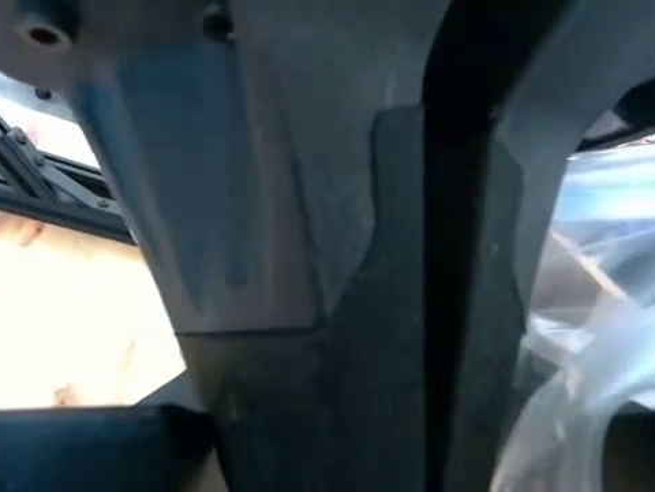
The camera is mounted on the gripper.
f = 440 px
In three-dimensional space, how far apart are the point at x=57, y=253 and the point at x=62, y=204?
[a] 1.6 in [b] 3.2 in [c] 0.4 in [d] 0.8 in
[a] 1.6 in
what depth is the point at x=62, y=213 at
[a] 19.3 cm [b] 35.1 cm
[b] 35.1 cm
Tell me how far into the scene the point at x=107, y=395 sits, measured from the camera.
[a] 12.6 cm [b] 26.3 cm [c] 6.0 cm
[b] 26.3 cm
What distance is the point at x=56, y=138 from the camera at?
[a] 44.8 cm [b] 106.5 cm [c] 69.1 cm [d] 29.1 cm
[a] 44.8 cm
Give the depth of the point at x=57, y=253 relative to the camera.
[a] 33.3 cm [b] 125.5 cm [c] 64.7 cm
[a] 33.3 cm
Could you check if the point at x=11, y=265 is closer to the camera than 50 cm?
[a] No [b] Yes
[b] Yes
